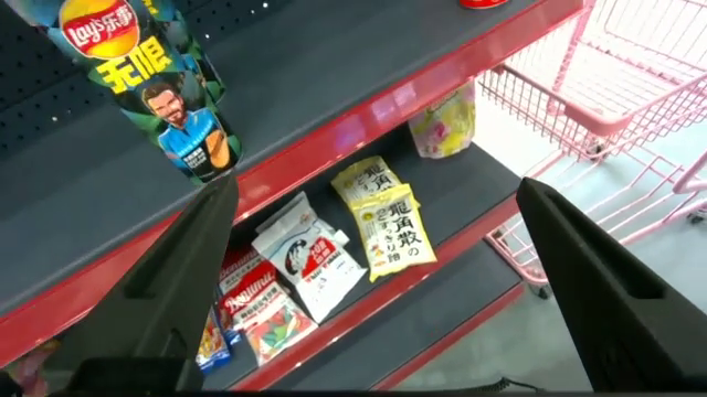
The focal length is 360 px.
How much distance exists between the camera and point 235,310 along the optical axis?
2.318 feet

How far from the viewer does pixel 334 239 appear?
741mm

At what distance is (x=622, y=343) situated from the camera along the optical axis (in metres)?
0.079

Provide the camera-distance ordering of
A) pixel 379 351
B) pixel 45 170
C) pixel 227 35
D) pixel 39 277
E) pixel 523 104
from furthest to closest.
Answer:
pixel 379 351 > pixel 523 104 > pixel 227 35 > pixel 45 170 > pixel 39 277

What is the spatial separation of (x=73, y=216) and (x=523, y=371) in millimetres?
1084

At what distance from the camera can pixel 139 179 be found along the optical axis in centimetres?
39.4

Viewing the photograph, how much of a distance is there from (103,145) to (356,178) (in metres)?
0.499

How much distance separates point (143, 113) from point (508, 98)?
649 millimetres

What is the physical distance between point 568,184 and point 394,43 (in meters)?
1.053

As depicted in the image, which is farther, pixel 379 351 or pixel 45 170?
pixel 379 351

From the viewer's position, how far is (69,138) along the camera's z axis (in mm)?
499

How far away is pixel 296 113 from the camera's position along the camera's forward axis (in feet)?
1.273

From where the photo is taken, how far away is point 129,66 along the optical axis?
271 millimetres

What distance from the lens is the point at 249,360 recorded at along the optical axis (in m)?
0.679

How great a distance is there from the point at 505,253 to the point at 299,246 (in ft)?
2.079

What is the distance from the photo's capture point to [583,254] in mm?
91

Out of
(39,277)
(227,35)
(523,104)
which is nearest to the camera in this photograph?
(39,277)

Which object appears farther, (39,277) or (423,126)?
(423,126)

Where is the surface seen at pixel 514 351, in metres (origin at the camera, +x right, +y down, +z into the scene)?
(0.459, 0.414, 1.041)

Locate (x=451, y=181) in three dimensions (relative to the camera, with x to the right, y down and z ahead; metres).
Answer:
(0.215, -0.053, 0.800)

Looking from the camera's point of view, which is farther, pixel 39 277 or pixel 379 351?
pixel 379 351

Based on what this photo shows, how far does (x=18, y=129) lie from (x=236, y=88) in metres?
0.323

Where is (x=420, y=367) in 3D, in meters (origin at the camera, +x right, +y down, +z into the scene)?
(0.189, 0.454, 1.024)
